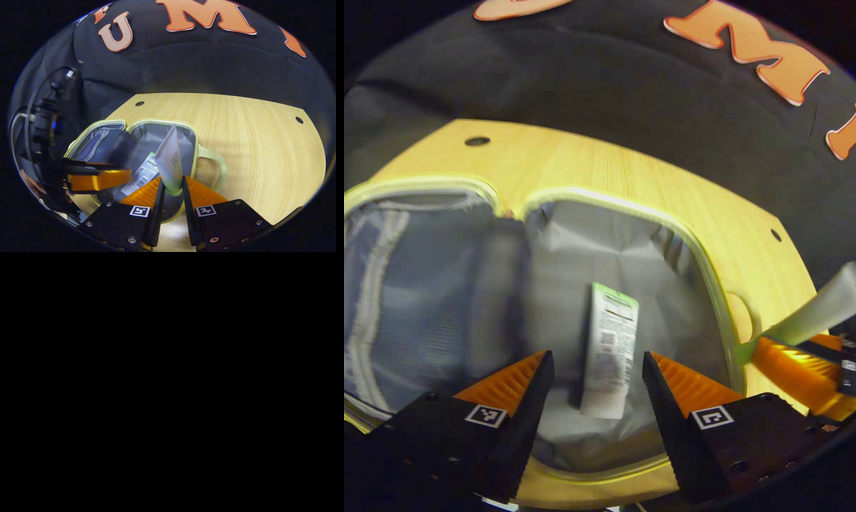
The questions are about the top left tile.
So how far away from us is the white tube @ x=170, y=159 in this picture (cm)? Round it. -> 9 centimeters
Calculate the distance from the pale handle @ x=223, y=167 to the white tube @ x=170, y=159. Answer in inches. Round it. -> 8 inches
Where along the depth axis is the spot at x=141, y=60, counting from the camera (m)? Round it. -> 0.46 meters
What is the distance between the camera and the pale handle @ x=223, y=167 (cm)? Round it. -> 23 centimeters
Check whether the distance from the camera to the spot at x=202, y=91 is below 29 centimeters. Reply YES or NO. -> NO
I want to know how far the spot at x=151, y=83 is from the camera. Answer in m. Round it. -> 0.57 meters
